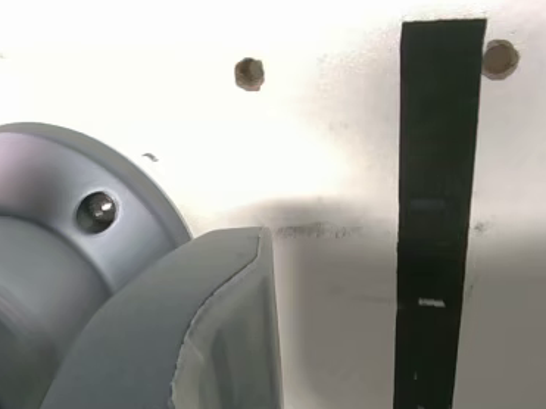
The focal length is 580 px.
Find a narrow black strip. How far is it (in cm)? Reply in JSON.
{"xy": [434, 227], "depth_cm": 16.6}
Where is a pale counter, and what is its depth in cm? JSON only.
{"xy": [153, 21], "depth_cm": 15.6}
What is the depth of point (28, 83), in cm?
17.3
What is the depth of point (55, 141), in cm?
17.1
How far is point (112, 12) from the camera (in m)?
0.157
